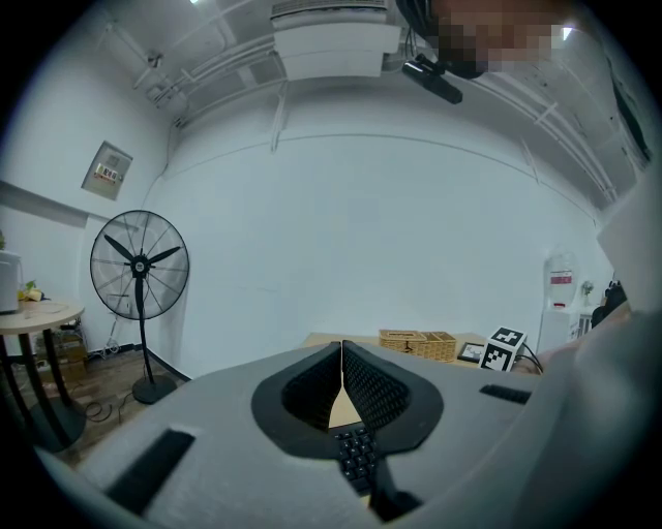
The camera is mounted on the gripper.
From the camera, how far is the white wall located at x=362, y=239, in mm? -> 866 mm.
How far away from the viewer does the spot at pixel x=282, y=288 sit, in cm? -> 87.2 cm.
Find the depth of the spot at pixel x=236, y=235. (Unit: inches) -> 37.0 in.
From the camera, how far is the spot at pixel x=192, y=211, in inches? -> 39.6 in.
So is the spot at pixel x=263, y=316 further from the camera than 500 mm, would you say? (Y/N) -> Y.
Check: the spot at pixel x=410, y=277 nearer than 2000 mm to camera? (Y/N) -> Y.
